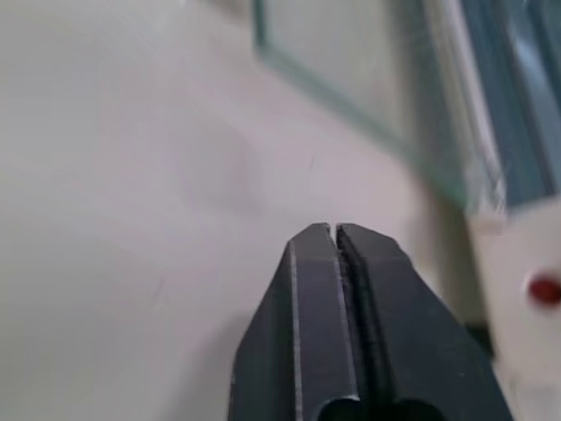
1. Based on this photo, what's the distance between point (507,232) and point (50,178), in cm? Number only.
18.3
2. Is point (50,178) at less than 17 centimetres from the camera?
yep
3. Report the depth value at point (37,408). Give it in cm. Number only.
8.4
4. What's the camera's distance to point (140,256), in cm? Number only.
11.0
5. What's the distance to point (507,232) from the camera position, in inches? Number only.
8.6
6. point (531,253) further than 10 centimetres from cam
yep
